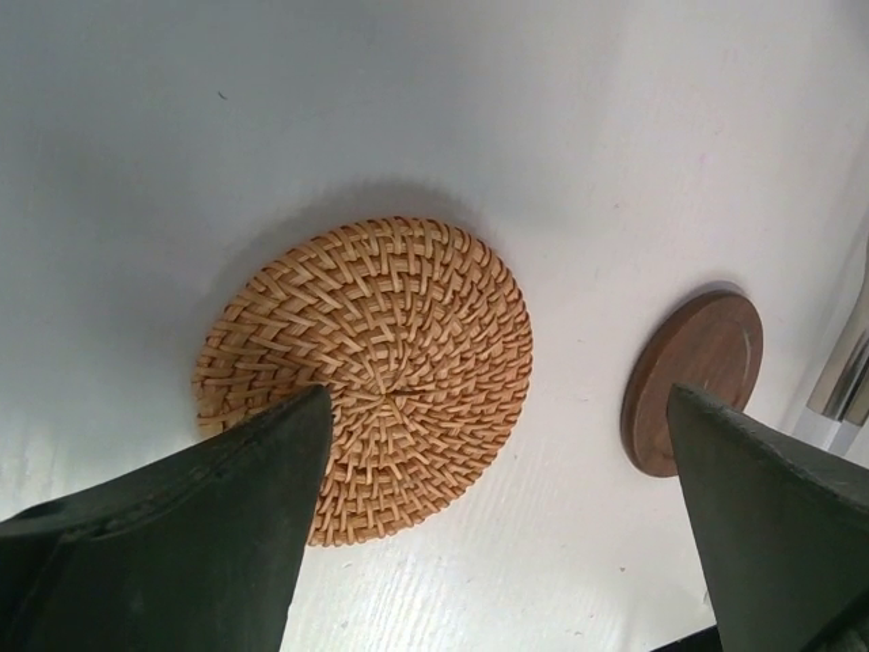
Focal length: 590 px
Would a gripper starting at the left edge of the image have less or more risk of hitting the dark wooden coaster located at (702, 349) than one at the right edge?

less

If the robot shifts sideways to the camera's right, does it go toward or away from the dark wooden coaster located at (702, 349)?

toward

